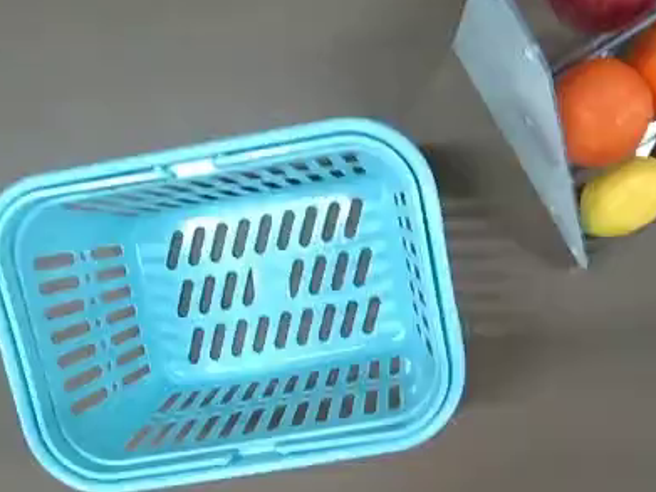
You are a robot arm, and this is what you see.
Need to know the nearer one: the surface at (282, 371) or the surface at (98, 471). The surface at (98, 471) is the nearer one.
Say the depth of the surface at (453, 417). Estimated at 62.3 cm.
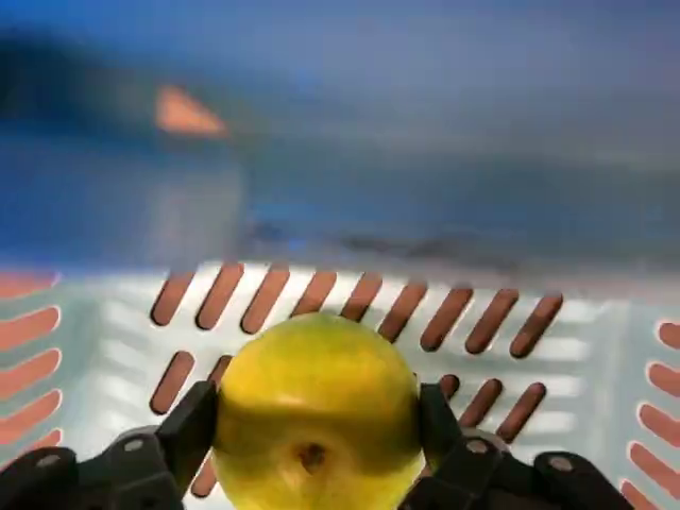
Need to know the nearer one: the surface at (578, 83) or the surface at (424, 411). The surface at (424, 411) is the nearer one.
Say the depth of the surface at (121, 68). Estimated at 18.1 cm.
